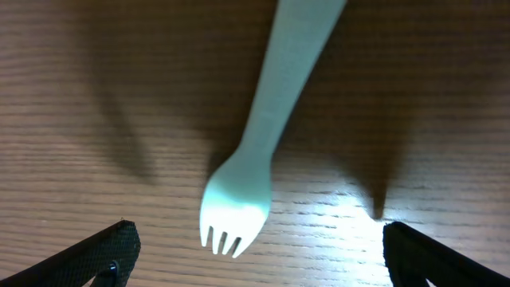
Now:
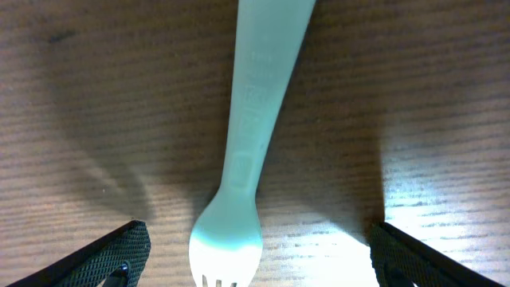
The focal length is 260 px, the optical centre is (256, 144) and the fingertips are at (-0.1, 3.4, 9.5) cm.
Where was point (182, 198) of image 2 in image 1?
[200, 153]
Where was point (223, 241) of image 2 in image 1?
[234, 199]
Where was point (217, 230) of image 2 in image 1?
[229, 188]
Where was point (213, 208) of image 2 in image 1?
[229, 167]
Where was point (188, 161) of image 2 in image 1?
[212, 118]
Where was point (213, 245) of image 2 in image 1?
[225, 202]
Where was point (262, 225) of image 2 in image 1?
[273, 189]
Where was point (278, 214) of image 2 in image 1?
[290, 179]
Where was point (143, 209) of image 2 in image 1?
[162, 160]
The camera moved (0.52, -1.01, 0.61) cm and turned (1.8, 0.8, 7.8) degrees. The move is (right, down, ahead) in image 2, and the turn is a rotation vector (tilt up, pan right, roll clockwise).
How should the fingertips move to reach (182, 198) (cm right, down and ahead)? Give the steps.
In image 1: (200, 153)
Lens distortion: small
Corrected for the turn = (200, 153) rotated by (-1.8, -0.8, -7.8) degrees = (198, 169)
Shift in y = 169 - 198 = -29 px
Pixels from centre = 169 - 144 = 25 px
Depth = (focal length * move down - pixels from centre * move ahead) / shift = (260 * (-1.01) - 25 * 0.61) / (-29) = (-262.6 - 15.25) / (-29) = -277.85 / (-29) = 9.6 cm
Right of the camera = (x - centre x) * depth / focal length = (182 - 256) * 9.6 / 260 = -2.7 cm
Down from the camera = (y - centre y) * depth / focal length = (198 - 144) * 9.6 / 260 = 2.0 cm
From the fingertips = (right, down, depth) - fingertips = (-2.7, 2.0, 9.6) - (-0.1, 3.4, 9.5) = (-2.6, -1.4, 0.1) cm
Would the fingertips close on that exact spot? maybe
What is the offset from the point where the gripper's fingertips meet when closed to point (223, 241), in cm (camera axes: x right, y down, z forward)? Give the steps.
In image 1: (234, 199)
Lens distortion: small
Corrected for the turn = (234, 199) rotated by (-1.8, -0.8, -7.8) degrees = (238, 210)
Shift in y = 210 - 241 = -31 px
Pixels from centre = 210 - 144 = 66 px
Depth = (focal length * move down - pixels from centre * move ahead) / shift = (260 * (-1.01) - 66 * 0.61) / (-31) = (-262.6 - 40.26) / (-31) = -302.86 / (-31) = 9.8 cm
Right of the camera = (x - centre x) * depth / focal length = (223 - 256) * 9.8 / 260 = -1.2 cm
Down from the camera = (y - centre y) * depth / focal length = (241 - 144) * 9.8 / 260 = 3.7 cm
From the fingertips = (right, down, depth) - fingertips = (-1.2, 3.7, 9.8) - (-0.1, 3.4, 9.5) = (-1.1, 0.3, 0.3) cm
Would the fingertips close on that exact spot? yes
